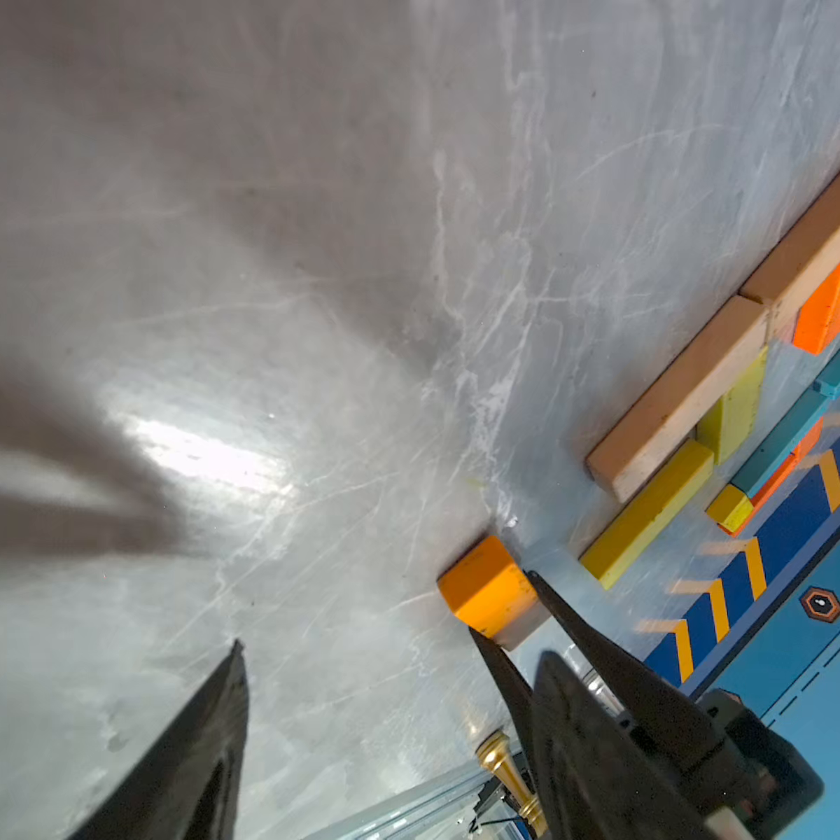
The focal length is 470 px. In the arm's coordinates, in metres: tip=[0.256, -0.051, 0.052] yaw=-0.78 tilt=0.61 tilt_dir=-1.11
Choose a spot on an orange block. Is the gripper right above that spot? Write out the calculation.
Orange block: at (487, 590)
Where the gripper would land: (310, 537)
Offset right in the image ~ 0.059 m
Offset up in the image ~ -0.058 m
Image right, in the arm's axes = (cos(yaw), sin(yaw)) = (cos(-0.78), sin(-0.78)) = (0.711, -0.703)
Image up, in the arm's axes = (-sin(yaw), cos(yaw)) = (0.703, 0.711)
Move = offset right * image right + offset up * image up = 0.059 * (0.711, -0.703) + (-0.058) * (0.703, 0.711) = (0.001, -0.083) m
Goal = tip + move = (0.256, -0.051) + (0.001, -0.083) = (0.257, -0.134) m
Length of the move = sqrt(0.001**2 + (-0.083)**2) = 0.083 m
Lined up (within 0.02 m)? 0.083 >= 0.02, so no
